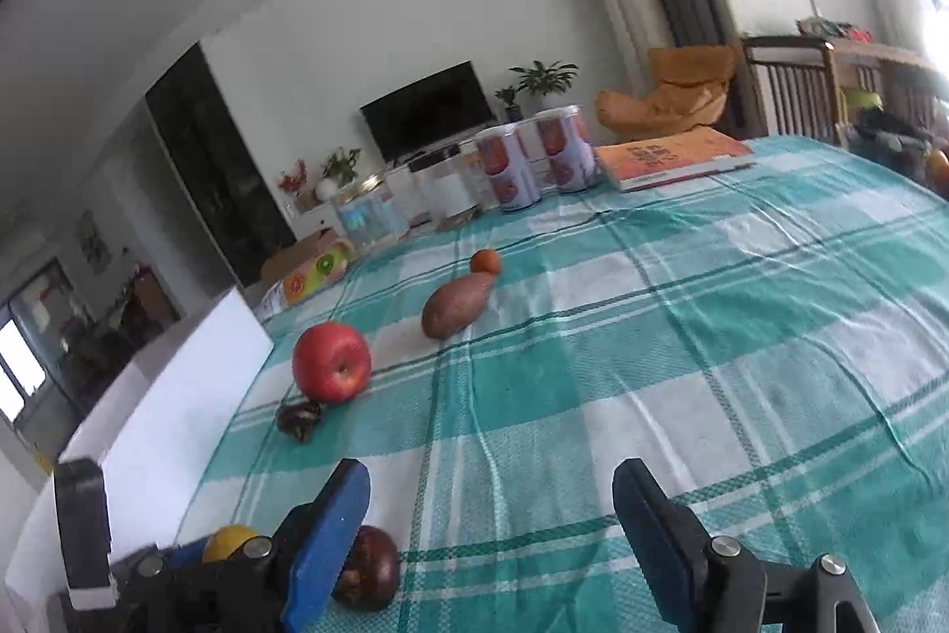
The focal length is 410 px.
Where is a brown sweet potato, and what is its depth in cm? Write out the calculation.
Pixel: (456, 314)
Opposite edges: (444, 284), (473, 322)
Apparent size = √((473 - 444)² + (322 - 284)²) = 48 px
True size ≈ 4.0 cm
Depth = focal length × true size / apparent size = 410 × 4.0 / 48 = 34.2 cm
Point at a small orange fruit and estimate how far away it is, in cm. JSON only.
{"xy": [485, 261], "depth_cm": 39.4}
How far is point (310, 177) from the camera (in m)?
2.728
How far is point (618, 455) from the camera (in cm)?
19.5
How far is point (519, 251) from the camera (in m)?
0.430
